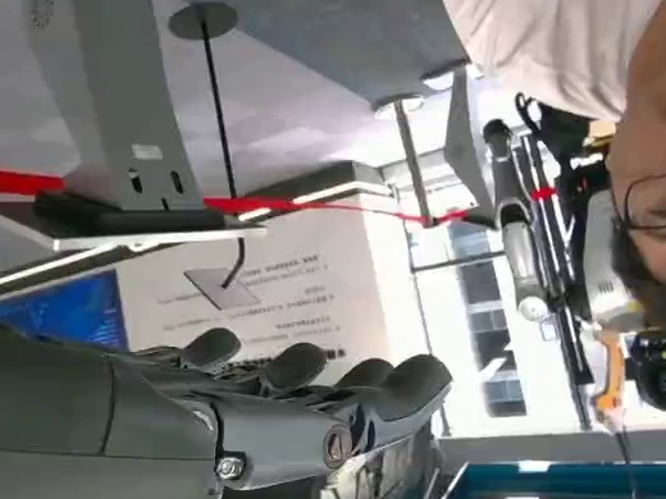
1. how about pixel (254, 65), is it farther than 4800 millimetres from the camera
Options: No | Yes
No
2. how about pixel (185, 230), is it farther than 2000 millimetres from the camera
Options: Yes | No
No
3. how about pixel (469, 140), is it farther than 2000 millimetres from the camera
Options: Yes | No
Yes
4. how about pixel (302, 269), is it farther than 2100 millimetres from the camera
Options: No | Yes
Yes
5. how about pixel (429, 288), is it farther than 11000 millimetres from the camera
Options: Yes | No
No
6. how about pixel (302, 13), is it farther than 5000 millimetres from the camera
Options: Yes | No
No
